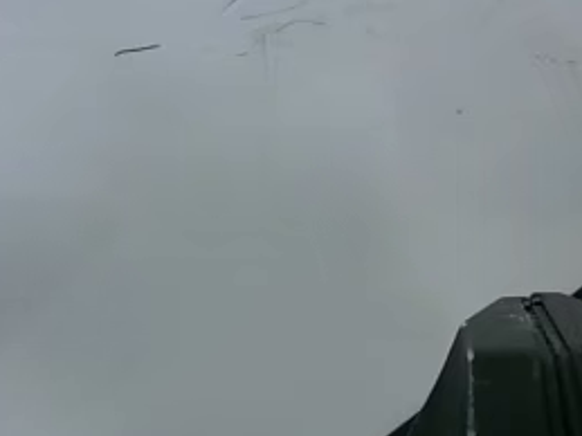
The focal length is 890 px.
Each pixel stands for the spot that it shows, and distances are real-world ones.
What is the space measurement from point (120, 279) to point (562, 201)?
0.338 ft

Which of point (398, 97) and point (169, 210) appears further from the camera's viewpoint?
point (398, 97)

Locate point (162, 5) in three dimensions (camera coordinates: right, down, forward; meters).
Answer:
(-0.017, -0.029, 0.127)

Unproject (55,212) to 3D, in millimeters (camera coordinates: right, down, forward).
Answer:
(-30, -1, 121)

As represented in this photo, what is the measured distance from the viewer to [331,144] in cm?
14.7

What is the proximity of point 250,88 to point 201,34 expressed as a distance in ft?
0.036

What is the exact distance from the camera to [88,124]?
0.122 metres

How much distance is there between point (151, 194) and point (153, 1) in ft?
0.086

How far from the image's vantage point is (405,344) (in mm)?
162

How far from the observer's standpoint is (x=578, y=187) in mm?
191

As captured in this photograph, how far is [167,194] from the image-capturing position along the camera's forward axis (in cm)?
13.0

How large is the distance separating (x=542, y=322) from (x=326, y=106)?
0.237 feet

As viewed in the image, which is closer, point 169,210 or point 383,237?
point 169,210

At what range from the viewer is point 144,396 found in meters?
0.132

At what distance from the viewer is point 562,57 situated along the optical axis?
0.593 ft

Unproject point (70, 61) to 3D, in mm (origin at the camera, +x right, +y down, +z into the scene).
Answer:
(-28, -20, 120)

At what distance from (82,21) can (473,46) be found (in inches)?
2.95

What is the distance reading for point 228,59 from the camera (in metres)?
0.134

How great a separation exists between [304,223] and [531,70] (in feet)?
0.207

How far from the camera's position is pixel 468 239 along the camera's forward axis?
17.0cm
